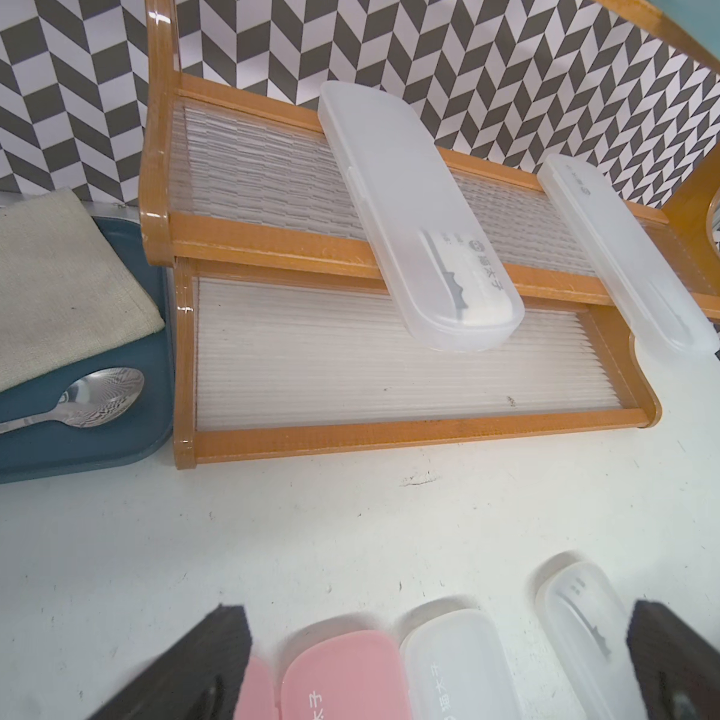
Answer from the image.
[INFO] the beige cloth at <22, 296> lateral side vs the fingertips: left
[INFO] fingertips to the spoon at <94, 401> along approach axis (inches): 6.9
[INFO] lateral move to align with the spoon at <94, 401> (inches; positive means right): -8.6
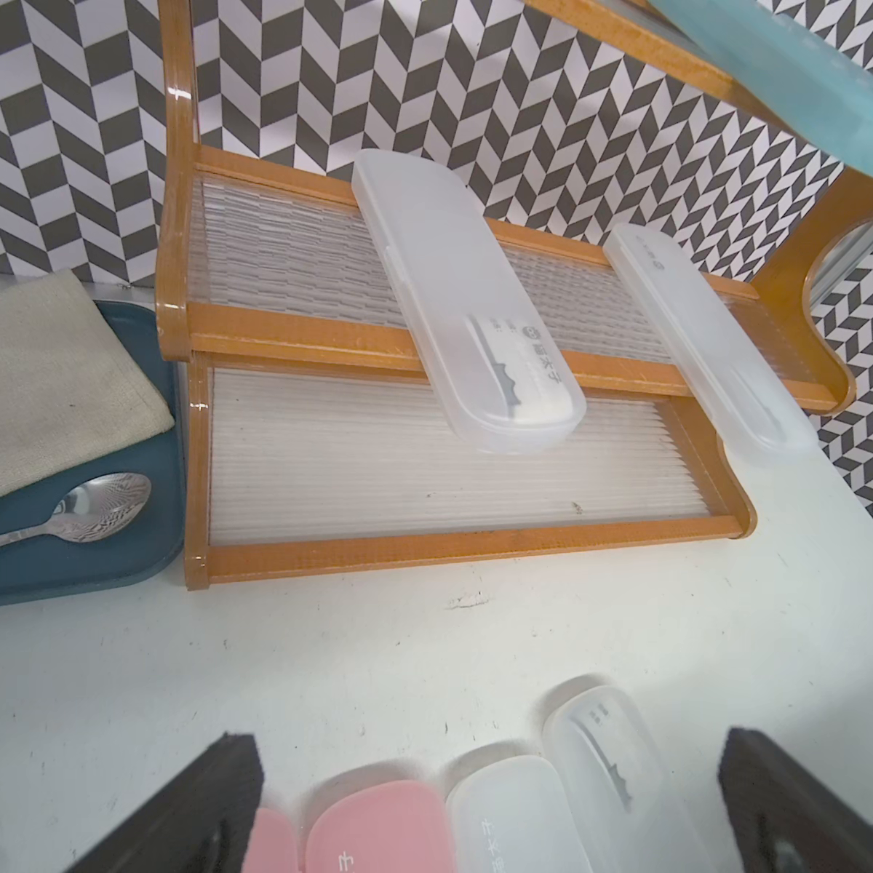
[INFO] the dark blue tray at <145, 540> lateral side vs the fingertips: left
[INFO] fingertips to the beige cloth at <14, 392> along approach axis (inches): 9.1
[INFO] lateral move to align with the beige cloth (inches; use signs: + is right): -11.1
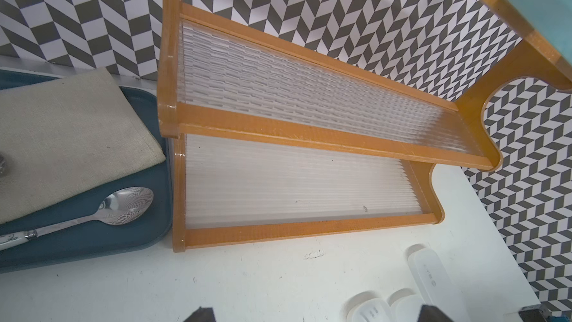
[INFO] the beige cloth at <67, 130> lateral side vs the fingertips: left
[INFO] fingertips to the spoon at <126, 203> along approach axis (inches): 5.5
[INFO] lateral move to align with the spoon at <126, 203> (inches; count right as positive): -7.7
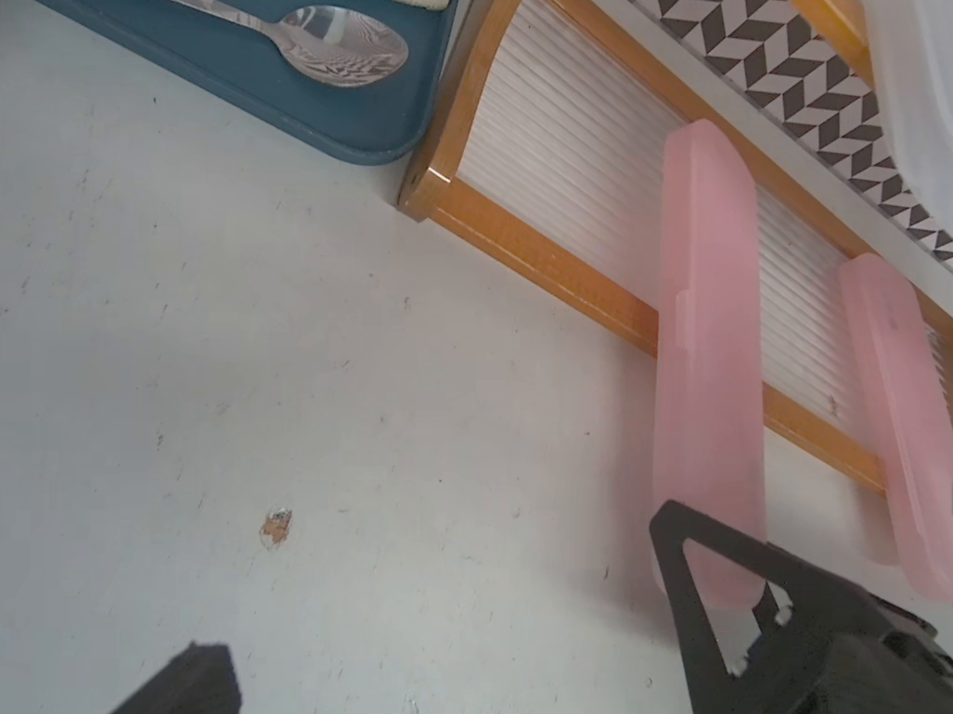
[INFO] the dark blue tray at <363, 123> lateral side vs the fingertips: left
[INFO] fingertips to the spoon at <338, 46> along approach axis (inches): 8.8
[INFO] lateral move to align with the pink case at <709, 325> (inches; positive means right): 4.0
